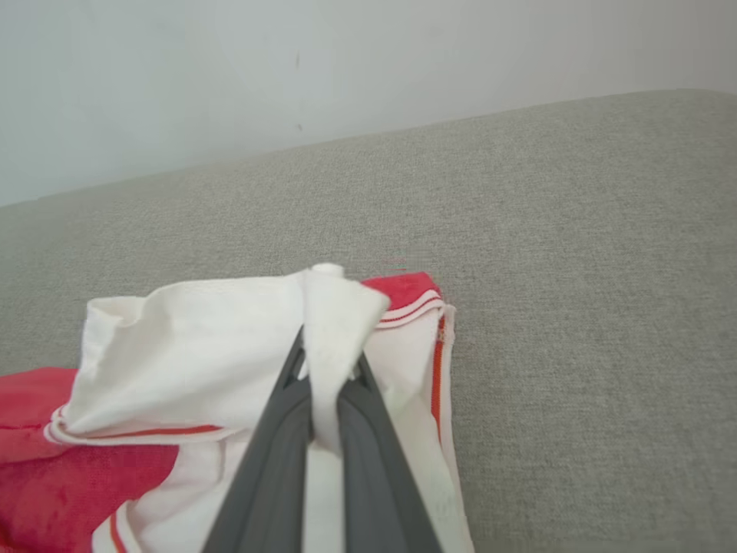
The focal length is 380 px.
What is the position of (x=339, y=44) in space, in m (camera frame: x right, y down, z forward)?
(-0.039, -0.312, 0.500)

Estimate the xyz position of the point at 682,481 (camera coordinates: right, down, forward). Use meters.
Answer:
(0.112, 0.073, 0.140)

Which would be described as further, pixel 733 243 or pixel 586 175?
pixel 586 175

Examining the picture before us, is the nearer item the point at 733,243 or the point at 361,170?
the point at 733,243

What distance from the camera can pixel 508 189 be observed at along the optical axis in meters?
0.250

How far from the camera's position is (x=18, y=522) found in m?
0.146

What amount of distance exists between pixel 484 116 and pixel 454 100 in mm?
251

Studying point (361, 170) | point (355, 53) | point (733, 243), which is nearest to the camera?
point (733, 243)

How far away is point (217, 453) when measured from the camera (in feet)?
0.475

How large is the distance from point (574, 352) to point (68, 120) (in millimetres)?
811

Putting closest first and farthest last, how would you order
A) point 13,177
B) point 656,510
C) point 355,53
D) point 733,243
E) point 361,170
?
point 656,510 → point 733,243 → point 361,170 → point 355,53 → point 13,177

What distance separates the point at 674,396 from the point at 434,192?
16.5 centimetres

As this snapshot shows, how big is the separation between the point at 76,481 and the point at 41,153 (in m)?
0.792

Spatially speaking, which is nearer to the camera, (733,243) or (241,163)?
(733,243)

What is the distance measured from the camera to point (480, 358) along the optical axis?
17.7cm

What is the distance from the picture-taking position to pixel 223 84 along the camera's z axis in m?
0.545

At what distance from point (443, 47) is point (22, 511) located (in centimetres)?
59.3

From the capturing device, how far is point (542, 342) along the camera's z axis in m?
0.179

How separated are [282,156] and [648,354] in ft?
1.002

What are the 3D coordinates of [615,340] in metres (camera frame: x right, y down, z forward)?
(0.108, 0.028, 0.175)

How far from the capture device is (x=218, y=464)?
0.468 feet

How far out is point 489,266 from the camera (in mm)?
210

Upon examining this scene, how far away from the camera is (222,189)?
317 millimetres
